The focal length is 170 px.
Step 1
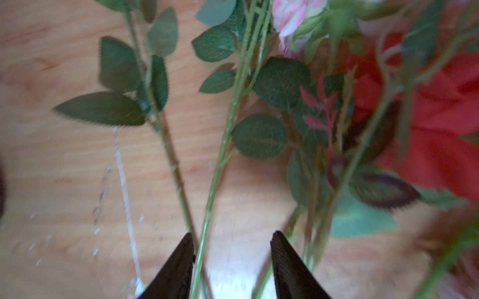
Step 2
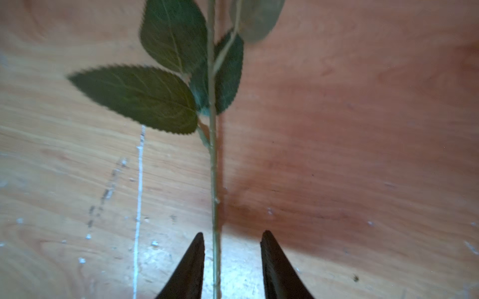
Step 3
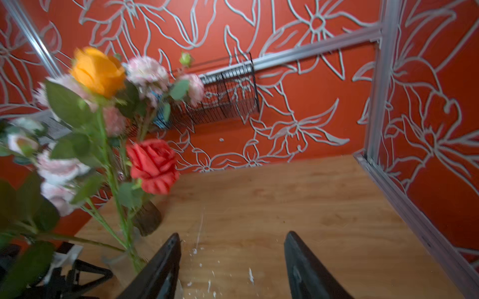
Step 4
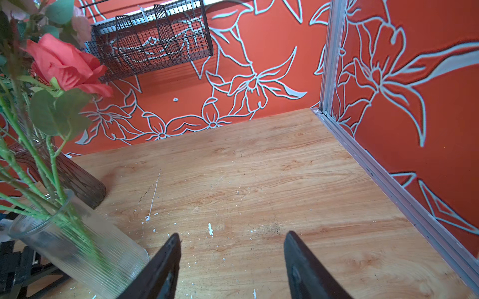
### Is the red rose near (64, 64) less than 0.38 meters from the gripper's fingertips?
yes

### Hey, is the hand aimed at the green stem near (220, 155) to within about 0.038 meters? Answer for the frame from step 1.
yes

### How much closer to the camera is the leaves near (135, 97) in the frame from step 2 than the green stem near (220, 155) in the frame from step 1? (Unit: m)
0.064 meters

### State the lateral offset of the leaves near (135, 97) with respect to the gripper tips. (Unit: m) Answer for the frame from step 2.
left by 0.045 meters

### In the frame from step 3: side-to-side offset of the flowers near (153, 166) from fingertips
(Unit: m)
left by 0.117 meters

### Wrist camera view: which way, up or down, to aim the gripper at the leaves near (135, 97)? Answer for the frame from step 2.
up

